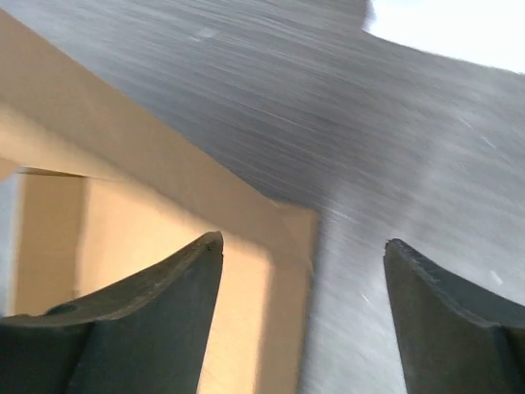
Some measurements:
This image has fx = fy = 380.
The lateral correction needed for the white paper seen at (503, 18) is to the right.
The left/right displacement of the box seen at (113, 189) relative to the tool tip is 0.188 metres left.
The fingertips would draw level with the white paper after a forward move of 0.170 metres.
The distance from the camera to the box is 0.364 metres.
